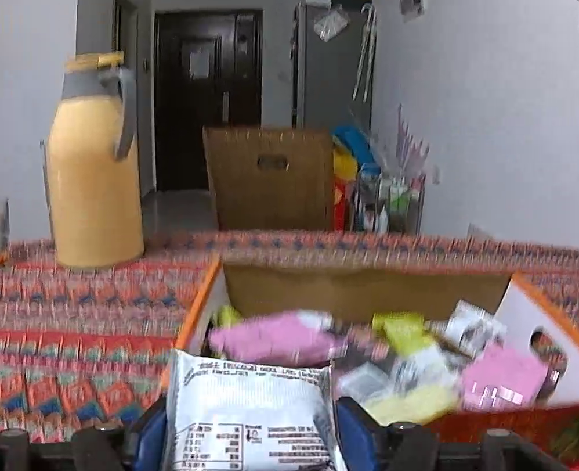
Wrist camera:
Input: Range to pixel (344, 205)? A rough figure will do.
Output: 7 feet
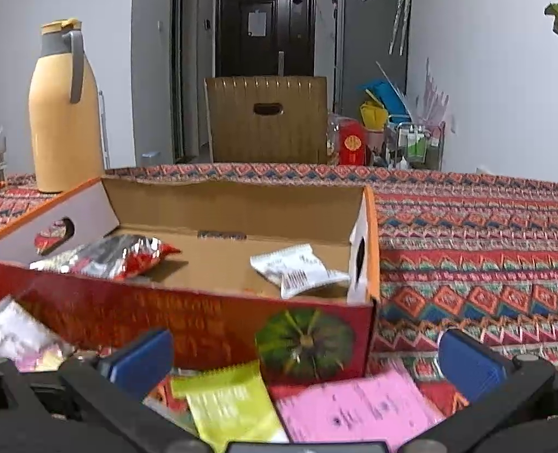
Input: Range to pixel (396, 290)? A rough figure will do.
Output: 1 foot
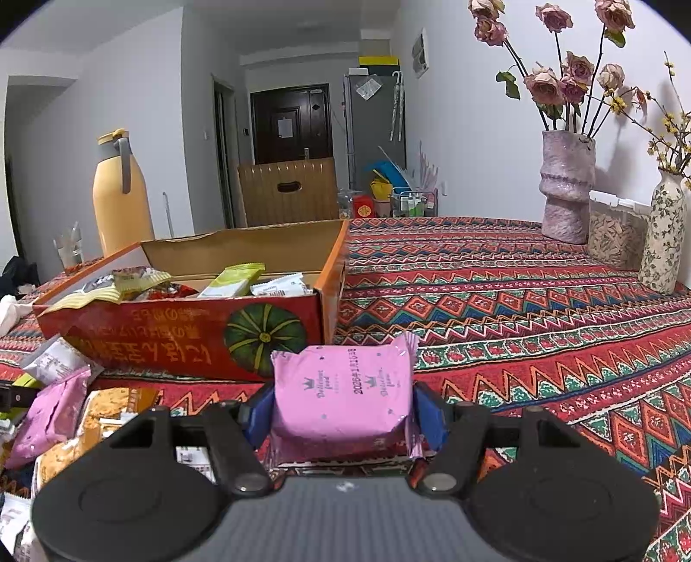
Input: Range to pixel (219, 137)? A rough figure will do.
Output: 10 feet
